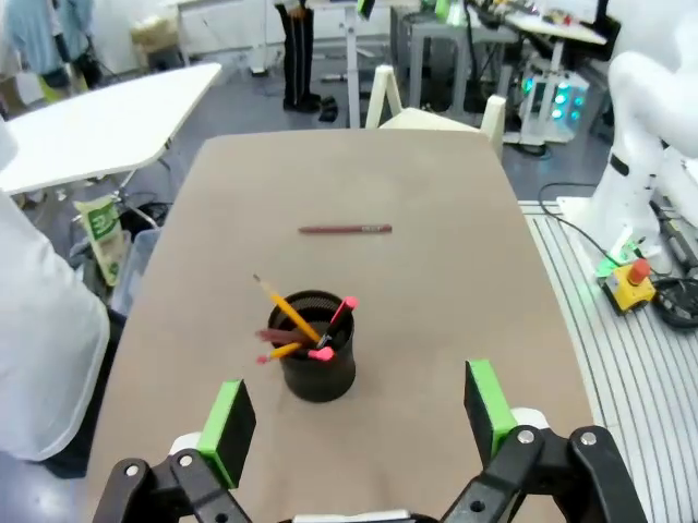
Q: What's the depth to the surface at 476,23? Tell me briefly.
A: The surface at 476,23 sits about 73.6 in away.
Q: Does the gap between the lens and the surface at 93,342 exceed 12 in?
A: yes
Q: camera distance: the surface at 69,61 less than the surface at 459,173?
A: no
Q: distance from camera to the surface at 647,477? Tell me briefly.
A: 16.9 in, roughly.
Q: distance from camera to the surface at 477,28? Tell me briefly.
A: Roughly 71.7 in.
Q: distance from camera to the surface at 89,165? Tell me briefly.
A: About 30.8 in from the camera.
